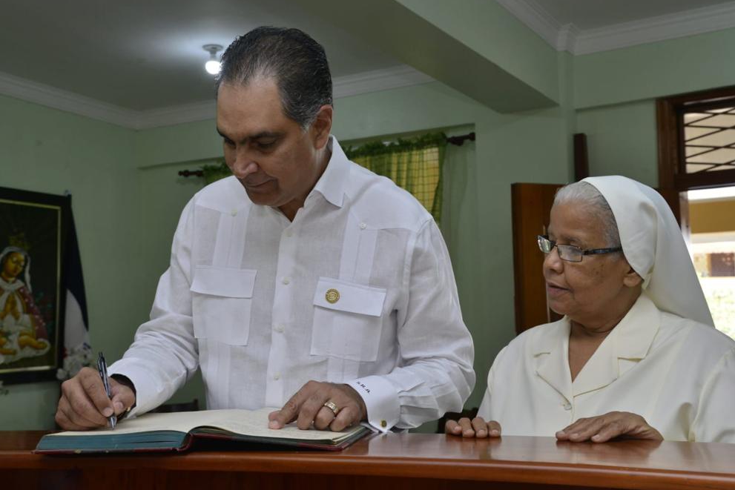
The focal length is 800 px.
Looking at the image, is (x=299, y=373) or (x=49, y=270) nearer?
(x=299, y=373)

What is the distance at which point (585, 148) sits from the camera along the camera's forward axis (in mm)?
5054

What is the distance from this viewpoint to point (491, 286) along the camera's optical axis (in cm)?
530

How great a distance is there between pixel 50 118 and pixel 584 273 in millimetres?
5435

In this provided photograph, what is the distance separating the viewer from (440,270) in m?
1.58

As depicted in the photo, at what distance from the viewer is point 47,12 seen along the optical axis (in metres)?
4.60

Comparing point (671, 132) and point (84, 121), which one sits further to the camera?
point (84, 121)

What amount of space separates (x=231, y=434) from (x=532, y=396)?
3.32 feet

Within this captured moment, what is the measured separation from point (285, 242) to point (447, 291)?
34 centimetres

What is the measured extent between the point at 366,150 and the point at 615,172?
183 centimetres

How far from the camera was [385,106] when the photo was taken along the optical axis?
591 centimetres

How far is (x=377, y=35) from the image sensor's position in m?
3.77

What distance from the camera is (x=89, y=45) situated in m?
5.17

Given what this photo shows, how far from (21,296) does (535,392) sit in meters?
4.84

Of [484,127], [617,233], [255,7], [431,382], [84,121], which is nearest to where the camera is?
[431,382]

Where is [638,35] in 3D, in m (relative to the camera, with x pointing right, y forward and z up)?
(1.68, 4.94, 1.30)

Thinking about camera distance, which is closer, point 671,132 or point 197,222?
point 197,222

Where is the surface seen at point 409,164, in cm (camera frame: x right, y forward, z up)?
(30, 574, 58)

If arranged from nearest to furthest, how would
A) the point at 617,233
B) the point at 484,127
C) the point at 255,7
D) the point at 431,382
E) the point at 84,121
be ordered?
1. the point at 431,382
2. the point at 617,233
3. the point at 255,7
4. the point at 484,127
5. the point at 84,121

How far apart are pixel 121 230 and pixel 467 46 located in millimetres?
4075

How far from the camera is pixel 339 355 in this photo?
154 cm

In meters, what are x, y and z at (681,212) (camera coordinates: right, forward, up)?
(1.93, 4.92, 0.20)

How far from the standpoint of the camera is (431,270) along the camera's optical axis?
157 centimetres
